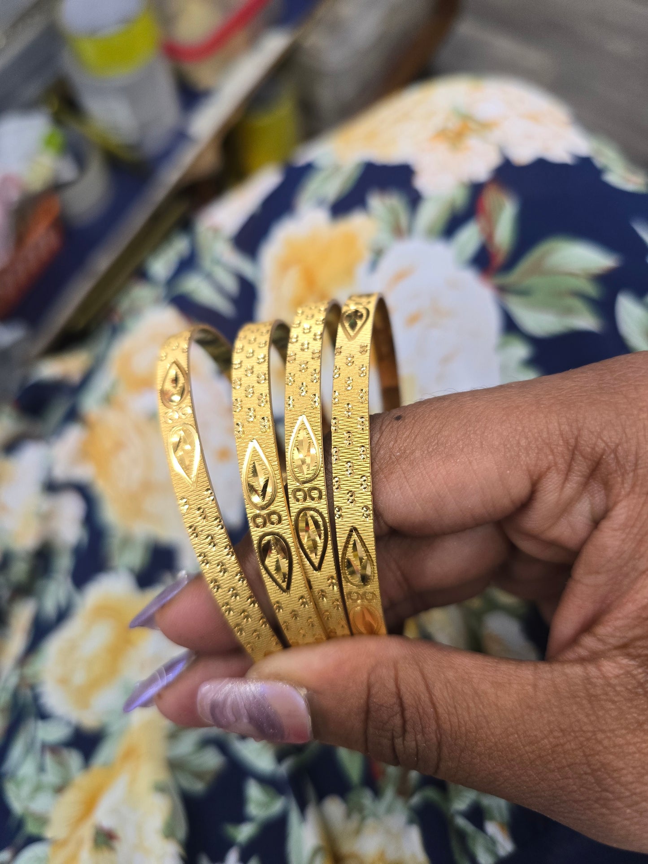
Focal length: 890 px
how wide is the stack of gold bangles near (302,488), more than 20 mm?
Yes.

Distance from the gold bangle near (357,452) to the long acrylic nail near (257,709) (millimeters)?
49 mm.

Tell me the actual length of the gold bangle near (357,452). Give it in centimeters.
5.9 cm.

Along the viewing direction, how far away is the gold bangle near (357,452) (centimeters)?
15.5 cm.

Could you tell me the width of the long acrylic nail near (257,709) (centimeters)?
1.0 cm.

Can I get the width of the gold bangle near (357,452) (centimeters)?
0.7 cm.

